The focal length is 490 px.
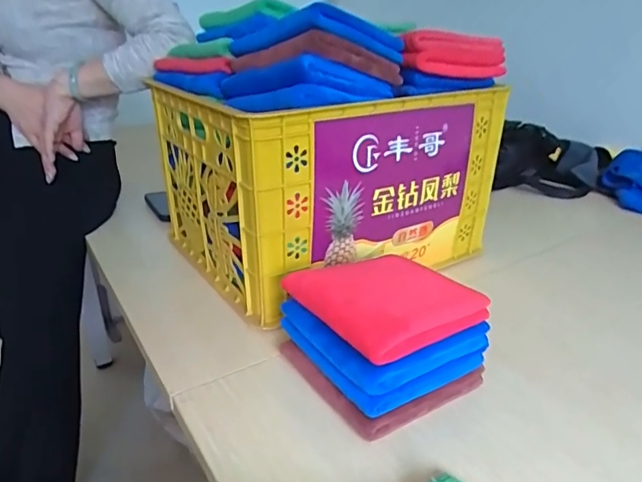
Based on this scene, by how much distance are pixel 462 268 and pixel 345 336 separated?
17.28 inches

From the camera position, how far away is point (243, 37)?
756mm

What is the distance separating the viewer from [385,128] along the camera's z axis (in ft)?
2.217

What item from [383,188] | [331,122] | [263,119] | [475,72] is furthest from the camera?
[475,72]

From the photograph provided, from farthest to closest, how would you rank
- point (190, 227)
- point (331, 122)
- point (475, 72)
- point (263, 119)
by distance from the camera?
point (190, 227) > point (475, 72) > point (331, 122) > point (263, 119)

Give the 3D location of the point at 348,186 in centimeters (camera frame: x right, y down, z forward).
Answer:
(3.7, -7.4, 66.7)

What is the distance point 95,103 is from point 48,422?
948mm

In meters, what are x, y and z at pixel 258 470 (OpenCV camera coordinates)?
(-0.059, 0.215, 0.463)

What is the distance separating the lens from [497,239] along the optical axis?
0.967 meters

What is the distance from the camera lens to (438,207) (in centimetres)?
80.2

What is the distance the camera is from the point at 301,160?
2.030 ft

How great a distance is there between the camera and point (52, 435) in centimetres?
141.3

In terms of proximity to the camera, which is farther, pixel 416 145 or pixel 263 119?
pixel 416 145

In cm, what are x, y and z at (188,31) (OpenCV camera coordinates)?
(-25.1, -39.7, 93.6)

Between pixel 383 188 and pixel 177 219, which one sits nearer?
pixel 383 188

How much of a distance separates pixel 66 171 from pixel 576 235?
1112mm

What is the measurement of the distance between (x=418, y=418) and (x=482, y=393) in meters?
0.090

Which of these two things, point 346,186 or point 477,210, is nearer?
point 346,186

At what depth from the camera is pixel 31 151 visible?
3.461 ft

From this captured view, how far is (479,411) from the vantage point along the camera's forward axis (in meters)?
0.533

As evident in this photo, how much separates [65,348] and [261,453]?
3.749ft

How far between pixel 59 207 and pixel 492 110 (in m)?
0.959

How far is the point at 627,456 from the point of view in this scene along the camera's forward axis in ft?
1.598
